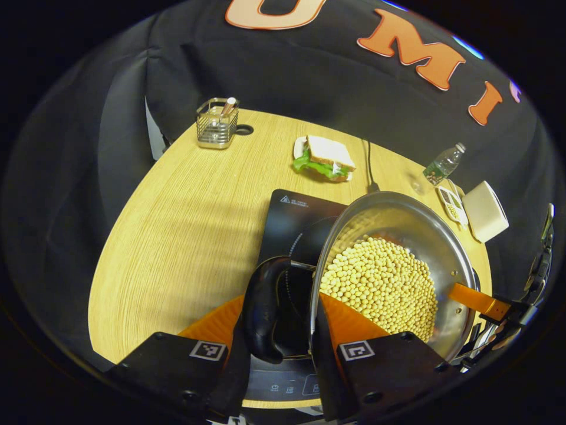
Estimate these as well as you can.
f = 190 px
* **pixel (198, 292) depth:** 20.9 centimeters
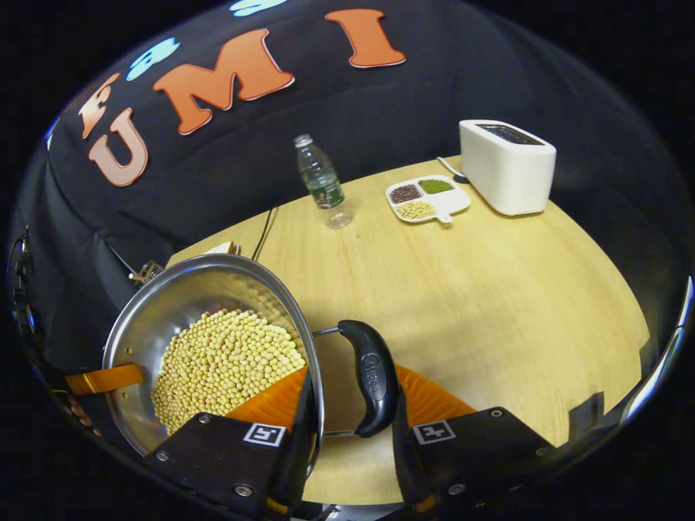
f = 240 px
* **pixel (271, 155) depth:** 58.3 centimeters
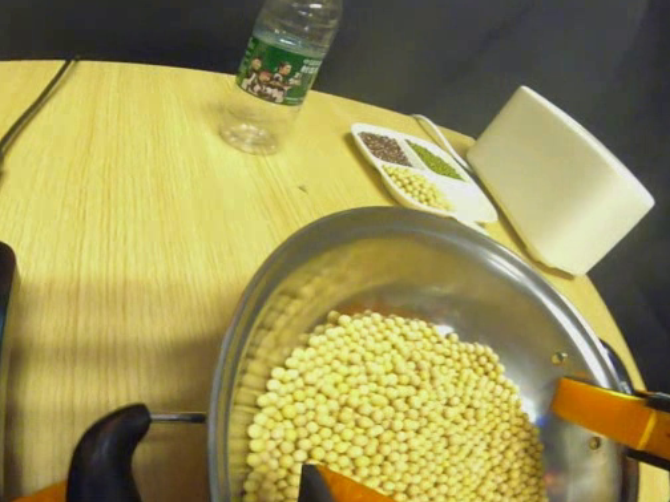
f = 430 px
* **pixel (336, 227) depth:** 20.2 centimeters
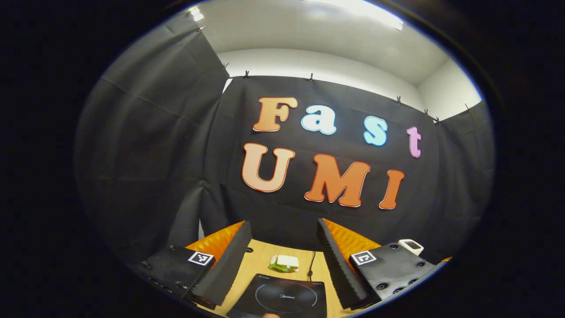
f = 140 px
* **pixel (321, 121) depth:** 79.1 centimeters
